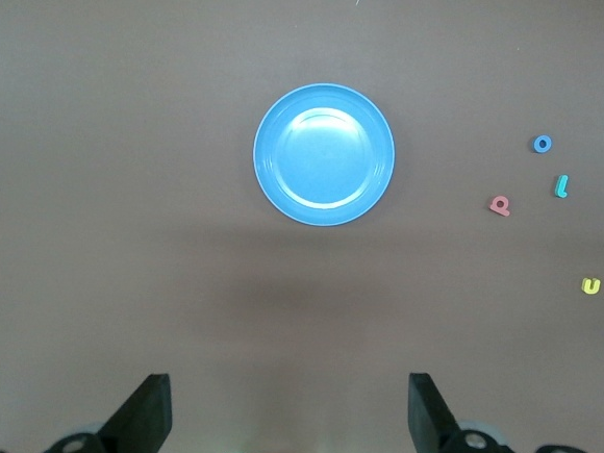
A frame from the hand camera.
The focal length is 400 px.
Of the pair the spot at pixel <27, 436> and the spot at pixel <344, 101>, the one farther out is the spot at pixel <27, 436>.
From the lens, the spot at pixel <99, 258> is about 0.629 metres away.
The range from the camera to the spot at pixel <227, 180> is 0.599 metres.
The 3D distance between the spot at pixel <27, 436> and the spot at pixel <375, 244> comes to 0.671 metres.
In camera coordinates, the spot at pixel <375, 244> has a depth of 0.612 metres.
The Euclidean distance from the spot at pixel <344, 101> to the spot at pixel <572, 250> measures 0.421 metres.
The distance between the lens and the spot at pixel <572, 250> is 0.607 metres.
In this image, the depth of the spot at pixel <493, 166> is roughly 0.585 metres.
